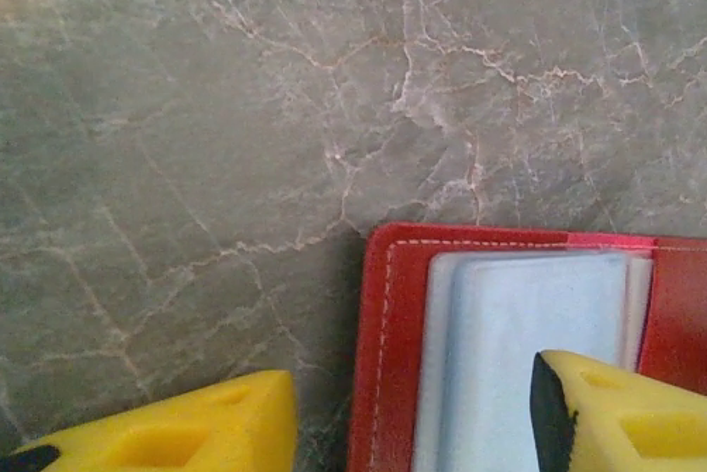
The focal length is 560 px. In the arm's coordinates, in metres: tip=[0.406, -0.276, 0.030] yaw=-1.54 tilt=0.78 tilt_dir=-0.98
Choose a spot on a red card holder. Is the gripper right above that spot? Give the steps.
Red card holder: at (695, 319)
Where the gripper would land: (381, 365)
Gap right in the image ≈ 0.118 m
Gap up in the image ≈ -0.017 m (as if seen from straight overhead; perspective puts the point's pixel above the landing spot)
Image right, in the arm's axes = (cos(yaw), sin(yaw)) = (cos(-1.54), sin(-1.54)) = (0.031, -1.000)
Image up, in the arm's axes = (-sin(yaw), cos(yaw)) = (1.000, 0.031)
Move = gap right · image right + gap up · image up = 0.118 · (0.031, -1.000) + (-0.017) · (1.000, 0.031) = (-0.013, -0.119) m
New position = tip + move = (0.406, -0.276) + (-0.013, -0.119) = (0.393, -0.395) m
Distance to move = √((-0.013)² + (-0.119)²) = 0.120 m
Lined up (within 0.02 m)? 0.120 ≥ 0.02, so no
